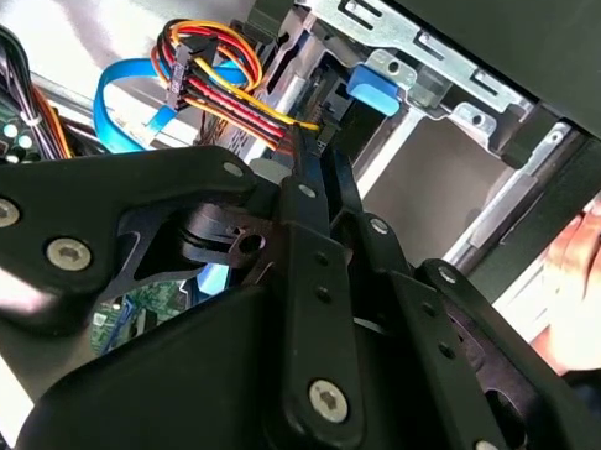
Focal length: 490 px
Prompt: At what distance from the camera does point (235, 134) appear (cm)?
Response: 20.8 cm from the camera.

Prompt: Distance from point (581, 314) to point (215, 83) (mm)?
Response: Around 376 mm, point to point.

